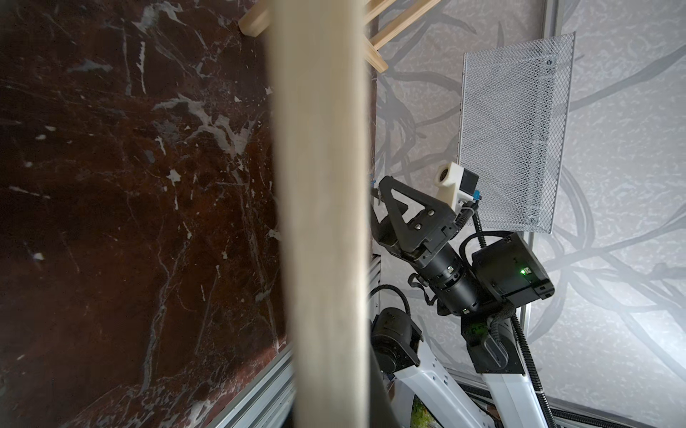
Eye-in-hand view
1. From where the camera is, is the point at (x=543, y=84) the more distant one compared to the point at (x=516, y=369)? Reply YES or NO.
YES
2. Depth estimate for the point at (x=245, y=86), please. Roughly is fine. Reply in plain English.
24 centimeters or so.
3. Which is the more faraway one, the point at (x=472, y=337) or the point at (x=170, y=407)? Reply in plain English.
The point at (x=472, y=337) sits farther back.
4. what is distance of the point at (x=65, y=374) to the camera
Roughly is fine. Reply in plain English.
14 centimeters or so.
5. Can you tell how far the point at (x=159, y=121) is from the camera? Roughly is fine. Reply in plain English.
The point at (x=159, y=121) sits about 17 centimeters away.
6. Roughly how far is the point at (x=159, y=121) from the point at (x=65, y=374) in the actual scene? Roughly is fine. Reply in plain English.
It comes to 16 centimeters.
